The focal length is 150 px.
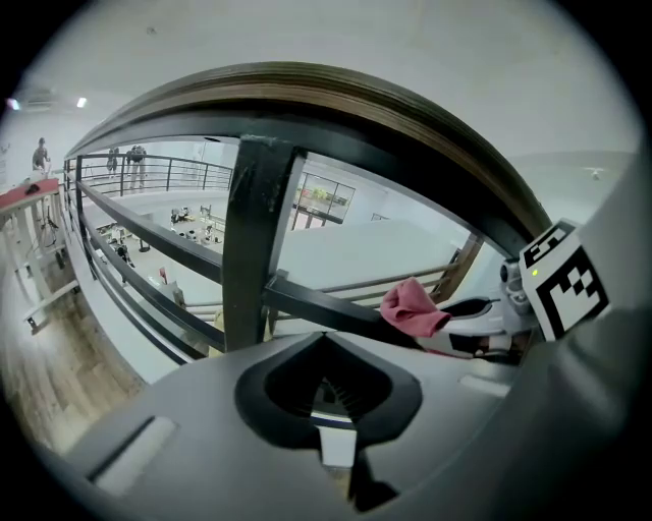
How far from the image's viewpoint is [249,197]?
0.124 m

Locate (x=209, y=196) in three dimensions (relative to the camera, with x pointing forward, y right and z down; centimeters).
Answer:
(363.1, -330.3, -184.8)

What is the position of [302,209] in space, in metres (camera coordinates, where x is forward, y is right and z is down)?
(6.743, -1.011, -2.363)

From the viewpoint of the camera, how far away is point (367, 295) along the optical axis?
1.621 meters

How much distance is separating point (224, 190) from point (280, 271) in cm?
459.7

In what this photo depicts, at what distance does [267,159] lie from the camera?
0.108 metres

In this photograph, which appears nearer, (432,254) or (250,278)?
(250,278)

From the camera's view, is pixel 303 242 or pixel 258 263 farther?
pixel 303 242

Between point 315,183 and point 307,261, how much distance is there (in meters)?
5.822

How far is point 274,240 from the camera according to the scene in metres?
0.141

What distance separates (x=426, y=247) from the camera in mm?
1389

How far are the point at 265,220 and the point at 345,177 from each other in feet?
22.257

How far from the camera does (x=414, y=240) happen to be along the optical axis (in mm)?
1386

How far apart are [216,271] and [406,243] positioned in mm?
1571

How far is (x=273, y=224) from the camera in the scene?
0.133 m

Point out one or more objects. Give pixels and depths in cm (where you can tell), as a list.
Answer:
- black upright post (254, 244): 14.1 cm
- red cloth (413, 304): 13.8 cm
- handrail (336, 97)

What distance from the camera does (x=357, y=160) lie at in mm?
108

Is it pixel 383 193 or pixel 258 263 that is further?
pixel 383 193
